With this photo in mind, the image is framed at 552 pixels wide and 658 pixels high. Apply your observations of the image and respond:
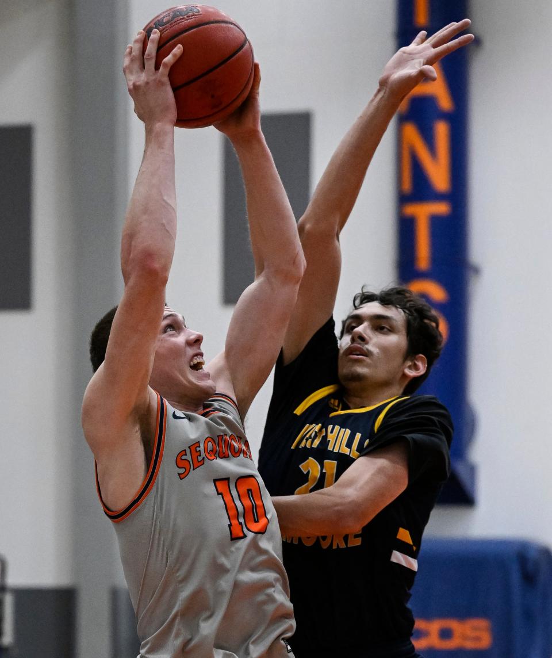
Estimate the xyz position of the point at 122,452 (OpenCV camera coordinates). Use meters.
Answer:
(-0.35, 0.28, 4.45)

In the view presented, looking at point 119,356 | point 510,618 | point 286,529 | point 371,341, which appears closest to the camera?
point 119,356

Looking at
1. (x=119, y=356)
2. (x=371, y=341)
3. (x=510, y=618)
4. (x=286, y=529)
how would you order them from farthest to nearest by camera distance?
(x=510, y=618)
(x=371, y=341)
(x=286, y=529)
(x=119, y=356)

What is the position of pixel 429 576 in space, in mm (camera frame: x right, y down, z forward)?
(918, 1475, 11625)

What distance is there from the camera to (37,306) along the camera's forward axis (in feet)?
44.9

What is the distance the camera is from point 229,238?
44.3 feet

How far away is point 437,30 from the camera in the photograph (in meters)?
12.6

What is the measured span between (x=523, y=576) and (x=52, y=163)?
4599mm

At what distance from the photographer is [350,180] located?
618 cm

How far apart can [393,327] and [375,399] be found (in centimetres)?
30

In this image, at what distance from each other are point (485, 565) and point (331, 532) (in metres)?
6.52

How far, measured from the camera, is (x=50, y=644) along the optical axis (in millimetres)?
12937

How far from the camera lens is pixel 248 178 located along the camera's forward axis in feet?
18.0

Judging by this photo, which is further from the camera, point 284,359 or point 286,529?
point 284,359

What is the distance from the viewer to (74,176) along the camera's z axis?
1359 centimetres

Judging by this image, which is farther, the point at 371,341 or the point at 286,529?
the point at 371,341

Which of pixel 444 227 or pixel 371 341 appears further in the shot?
pixel 444 227

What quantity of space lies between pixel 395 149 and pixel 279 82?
105cm

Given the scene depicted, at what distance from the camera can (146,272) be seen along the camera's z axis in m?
4.30

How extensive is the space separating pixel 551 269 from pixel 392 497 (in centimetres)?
754

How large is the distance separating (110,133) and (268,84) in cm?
117

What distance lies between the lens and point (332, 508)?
204 inches

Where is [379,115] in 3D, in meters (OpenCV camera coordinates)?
(0.33, -0.67, 6.12)
